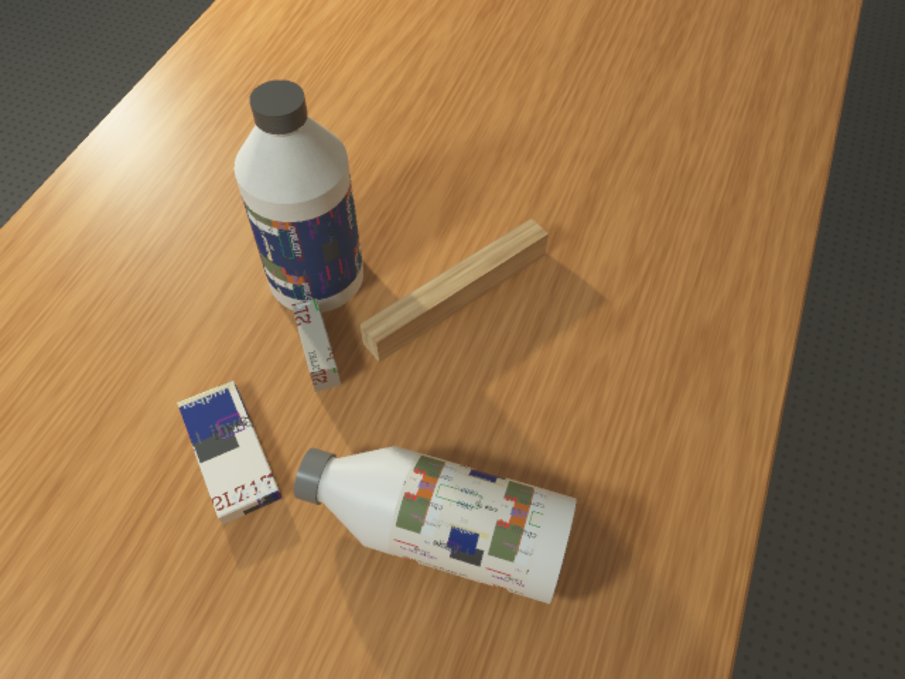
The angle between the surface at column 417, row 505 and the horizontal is 19°.
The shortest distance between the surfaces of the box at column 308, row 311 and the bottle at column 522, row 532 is 5.5 centimeters.
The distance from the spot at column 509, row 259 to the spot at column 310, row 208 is 14.9 centimeters.
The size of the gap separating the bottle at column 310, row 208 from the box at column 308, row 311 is 0.4 centimeters.
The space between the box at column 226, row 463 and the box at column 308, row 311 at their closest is 4.4 centimeters.
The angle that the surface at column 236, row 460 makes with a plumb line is 90°.
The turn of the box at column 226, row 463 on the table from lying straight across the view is 63°.
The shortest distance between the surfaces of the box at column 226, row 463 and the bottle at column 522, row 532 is 1.6 centimeters.
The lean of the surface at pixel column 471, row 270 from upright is 89°.
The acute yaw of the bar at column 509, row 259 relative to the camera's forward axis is 51°.
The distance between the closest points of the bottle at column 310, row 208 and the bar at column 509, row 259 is 3.5 centimeters.
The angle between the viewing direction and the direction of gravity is 33°.
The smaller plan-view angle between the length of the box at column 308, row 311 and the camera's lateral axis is 72°.
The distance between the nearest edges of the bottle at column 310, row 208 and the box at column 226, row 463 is 6.9 centimeters.
